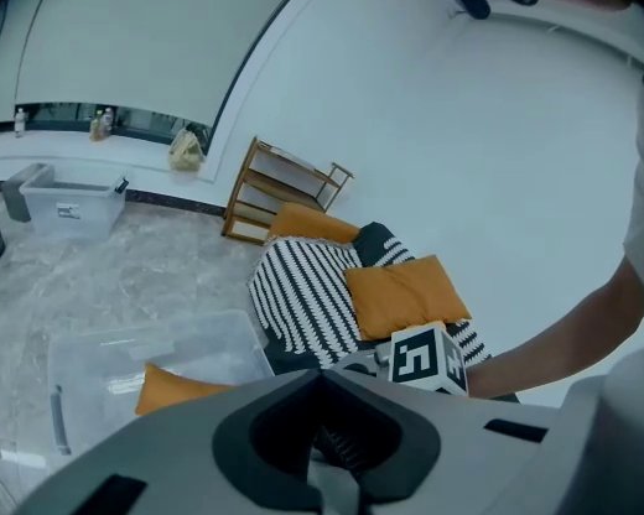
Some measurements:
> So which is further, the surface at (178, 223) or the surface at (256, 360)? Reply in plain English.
I think the surface at (178, 223).
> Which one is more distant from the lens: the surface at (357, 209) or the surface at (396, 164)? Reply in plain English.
The surface at (357, 209) lies farther out.
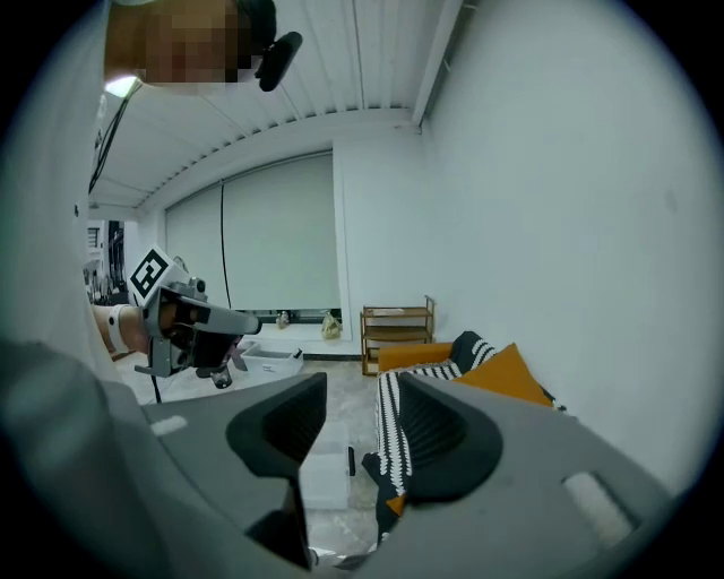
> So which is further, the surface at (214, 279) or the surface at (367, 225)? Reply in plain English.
I think the surface at (214, 279).
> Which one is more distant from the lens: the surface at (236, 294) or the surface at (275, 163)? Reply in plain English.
The surface at (236, 294) lies farther out.
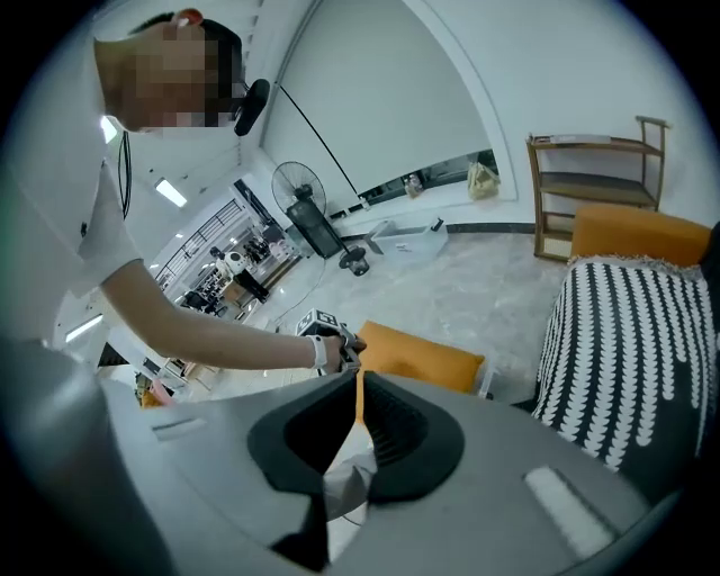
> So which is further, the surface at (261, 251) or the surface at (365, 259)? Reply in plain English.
I think the surface at (261, 251).
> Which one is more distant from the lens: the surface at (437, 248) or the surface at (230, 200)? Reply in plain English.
The surface at (230, 200) lies farther out.
